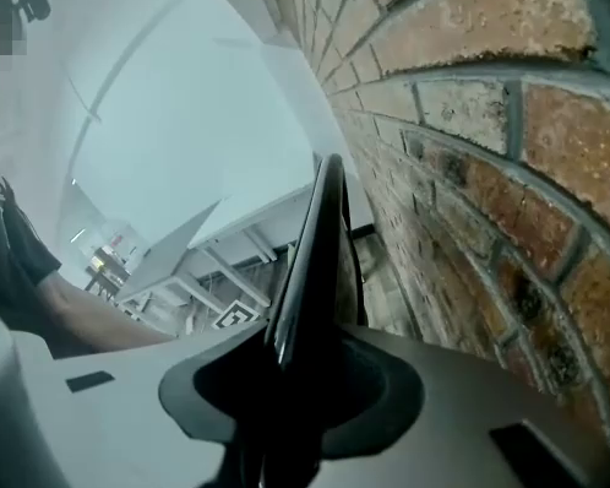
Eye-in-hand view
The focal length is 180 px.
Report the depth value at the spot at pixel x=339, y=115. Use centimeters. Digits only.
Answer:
66.4
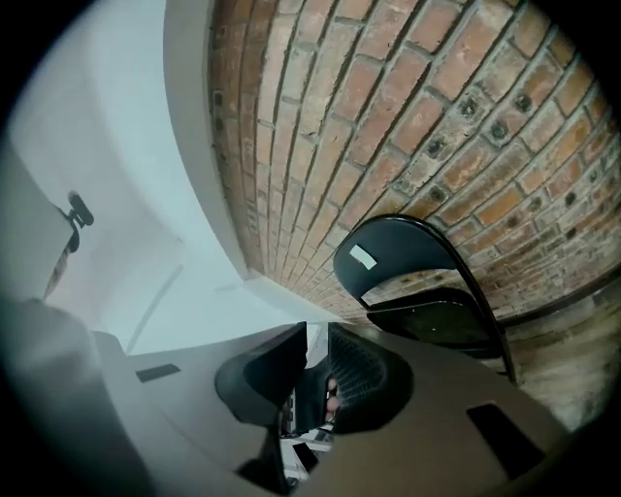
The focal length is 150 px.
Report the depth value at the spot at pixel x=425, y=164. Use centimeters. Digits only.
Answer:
20.0
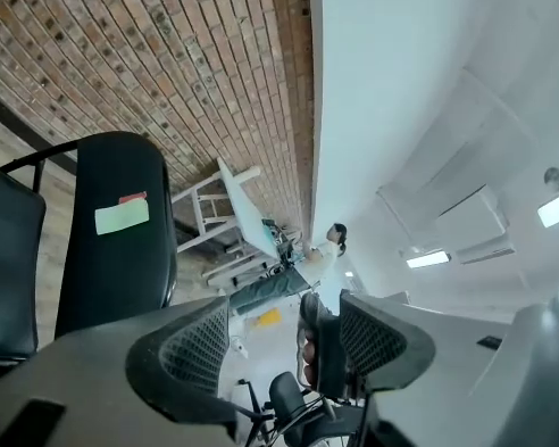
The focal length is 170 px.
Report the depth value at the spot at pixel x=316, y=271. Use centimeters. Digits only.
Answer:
151.1
